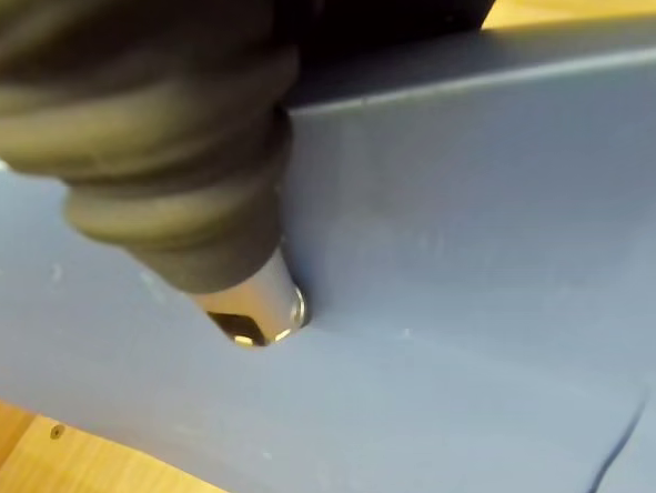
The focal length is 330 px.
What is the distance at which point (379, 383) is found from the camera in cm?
10.2

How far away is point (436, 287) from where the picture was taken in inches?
3.12

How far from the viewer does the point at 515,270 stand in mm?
73

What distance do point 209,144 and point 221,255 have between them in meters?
0.021

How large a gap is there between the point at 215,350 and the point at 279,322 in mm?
43

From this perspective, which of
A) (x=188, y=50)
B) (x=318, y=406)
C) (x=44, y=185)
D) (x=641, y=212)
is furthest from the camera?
(x=318, y=406)

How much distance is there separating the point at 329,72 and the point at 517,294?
0.063 meters

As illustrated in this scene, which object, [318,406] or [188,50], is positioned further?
[318,406]

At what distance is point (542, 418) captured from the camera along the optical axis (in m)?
0.095

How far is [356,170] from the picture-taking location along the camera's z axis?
6.9 centimetres

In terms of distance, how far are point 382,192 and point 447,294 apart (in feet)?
0.098

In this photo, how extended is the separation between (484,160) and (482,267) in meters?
0.024

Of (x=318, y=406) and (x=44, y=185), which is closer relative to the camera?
(x=44, y=185)

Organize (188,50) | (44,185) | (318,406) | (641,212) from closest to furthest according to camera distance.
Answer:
(188,50)
(641,212)
(44,185)
(318,406)

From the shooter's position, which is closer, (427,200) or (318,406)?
(427,200)

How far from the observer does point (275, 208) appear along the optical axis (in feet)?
0.214

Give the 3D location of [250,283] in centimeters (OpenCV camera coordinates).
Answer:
(-1.6, 0.8, 6.9)

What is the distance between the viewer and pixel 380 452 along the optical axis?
0.400ft

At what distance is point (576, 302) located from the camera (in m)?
0.073

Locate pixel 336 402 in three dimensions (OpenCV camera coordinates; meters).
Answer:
(0.003, 0.053, 0.113)

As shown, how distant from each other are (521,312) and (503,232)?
0.071ft

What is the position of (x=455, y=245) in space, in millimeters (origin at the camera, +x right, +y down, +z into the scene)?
(27, 0, 73)

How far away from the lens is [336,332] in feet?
0.312
